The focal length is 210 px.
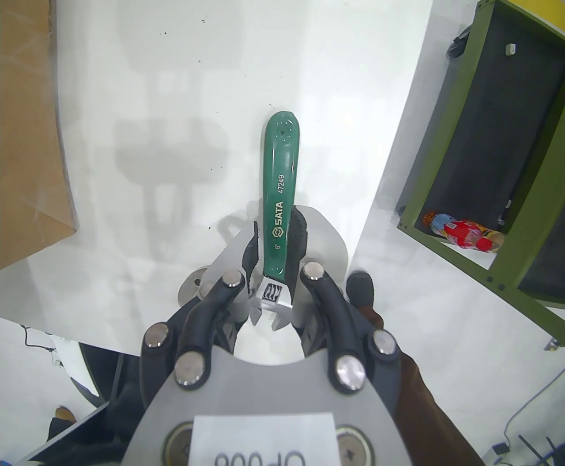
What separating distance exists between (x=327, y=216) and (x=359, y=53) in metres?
0.100

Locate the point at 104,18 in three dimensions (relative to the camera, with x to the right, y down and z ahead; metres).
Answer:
(-0.099, -0.126, 0.112)

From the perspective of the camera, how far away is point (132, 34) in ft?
0.378

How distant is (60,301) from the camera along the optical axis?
188 mm

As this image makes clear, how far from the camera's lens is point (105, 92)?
12.7cm

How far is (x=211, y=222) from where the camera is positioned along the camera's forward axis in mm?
154

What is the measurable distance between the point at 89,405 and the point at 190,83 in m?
1.901

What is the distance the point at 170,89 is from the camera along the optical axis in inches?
4.94

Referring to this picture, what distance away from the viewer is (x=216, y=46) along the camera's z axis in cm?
11.7

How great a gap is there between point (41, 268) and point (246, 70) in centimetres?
23.4

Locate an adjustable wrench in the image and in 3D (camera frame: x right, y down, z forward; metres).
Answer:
(280,186), at (0.005, -0.026, 0.127)

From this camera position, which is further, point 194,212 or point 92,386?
point 92,386

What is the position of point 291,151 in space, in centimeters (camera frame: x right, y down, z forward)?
(1.1, -4.4, 12.1)

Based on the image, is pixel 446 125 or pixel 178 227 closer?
pixel 178 227

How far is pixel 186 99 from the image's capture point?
12.7cm

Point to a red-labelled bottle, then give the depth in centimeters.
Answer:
[463, 229], 51.7 centimeters

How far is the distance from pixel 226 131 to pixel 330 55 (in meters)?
0.076

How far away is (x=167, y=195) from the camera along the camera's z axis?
14.9 cm

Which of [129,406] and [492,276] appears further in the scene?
[129,406]
